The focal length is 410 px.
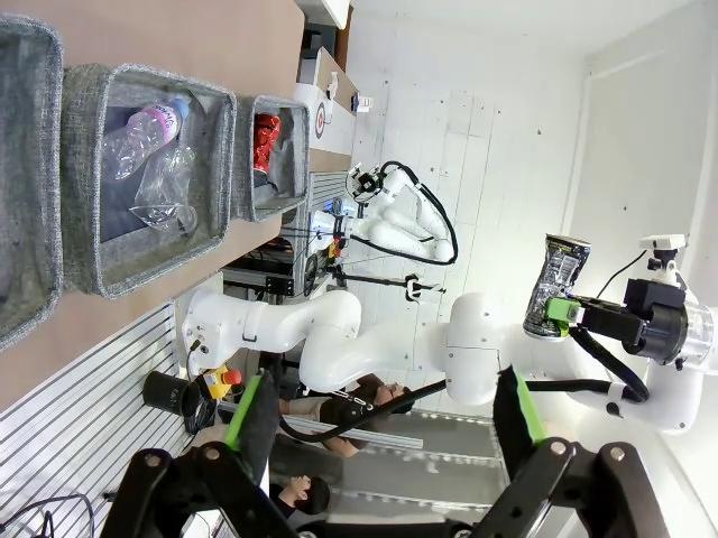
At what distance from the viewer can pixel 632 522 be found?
0.220ft

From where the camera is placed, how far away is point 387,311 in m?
3.87

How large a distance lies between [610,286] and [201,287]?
2700 millimetres

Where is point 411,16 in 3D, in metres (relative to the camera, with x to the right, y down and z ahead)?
(0.431, -2.335, 3.137)

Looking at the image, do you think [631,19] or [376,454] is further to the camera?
[376,454]

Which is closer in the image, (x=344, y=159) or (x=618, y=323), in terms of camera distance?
(x=618, y=323)

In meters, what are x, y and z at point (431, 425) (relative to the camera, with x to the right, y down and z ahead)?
(0.730, 1.607, 4.134)

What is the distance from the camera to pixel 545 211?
11.458ft

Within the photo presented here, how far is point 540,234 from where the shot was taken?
355.8 cm

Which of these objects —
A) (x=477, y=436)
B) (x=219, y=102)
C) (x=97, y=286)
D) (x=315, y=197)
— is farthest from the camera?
(x=477, y=436)

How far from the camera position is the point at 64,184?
0.29 m

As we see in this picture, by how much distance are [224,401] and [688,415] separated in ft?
3.75

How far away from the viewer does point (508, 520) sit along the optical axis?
2.95 inches

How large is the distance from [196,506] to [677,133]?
2.84 m

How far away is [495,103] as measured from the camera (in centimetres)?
328.7

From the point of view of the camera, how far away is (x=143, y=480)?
0.09 metres

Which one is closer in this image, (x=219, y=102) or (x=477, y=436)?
(x=219, y=102)

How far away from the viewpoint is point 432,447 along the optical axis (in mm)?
3766

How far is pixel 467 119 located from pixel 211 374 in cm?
318.6

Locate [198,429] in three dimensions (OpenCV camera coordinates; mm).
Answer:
(-434, 406, 959)

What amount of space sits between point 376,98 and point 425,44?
0.68 meters

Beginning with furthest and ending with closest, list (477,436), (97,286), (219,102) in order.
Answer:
(477,436) > (219,102) > (97,286)

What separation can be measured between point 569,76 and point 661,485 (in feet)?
11.02
